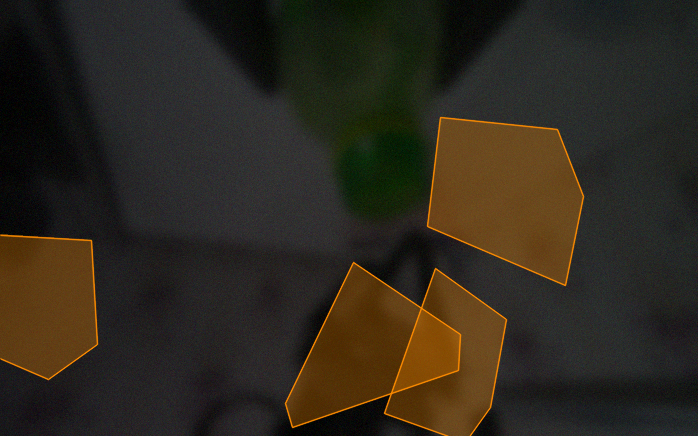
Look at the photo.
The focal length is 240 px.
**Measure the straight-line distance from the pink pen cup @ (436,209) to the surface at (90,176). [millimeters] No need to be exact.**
Approximately 507 millimetres.

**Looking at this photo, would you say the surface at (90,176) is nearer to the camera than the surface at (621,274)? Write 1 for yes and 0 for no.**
1

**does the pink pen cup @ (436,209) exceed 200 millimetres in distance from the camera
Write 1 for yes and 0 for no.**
1

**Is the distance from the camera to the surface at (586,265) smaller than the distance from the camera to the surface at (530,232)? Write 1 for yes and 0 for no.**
1

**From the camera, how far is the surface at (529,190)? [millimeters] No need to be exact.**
Maybe 555 millimetres.

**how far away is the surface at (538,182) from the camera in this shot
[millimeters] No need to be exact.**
498 millimetres or so.

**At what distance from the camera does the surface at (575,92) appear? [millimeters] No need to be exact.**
That's 318 millimetres.

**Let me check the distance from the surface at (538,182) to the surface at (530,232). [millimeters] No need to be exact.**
111 millimetres or so.

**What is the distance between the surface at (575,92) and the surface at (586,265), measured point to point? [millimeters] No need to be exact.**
Best guess: 315 millimetres.

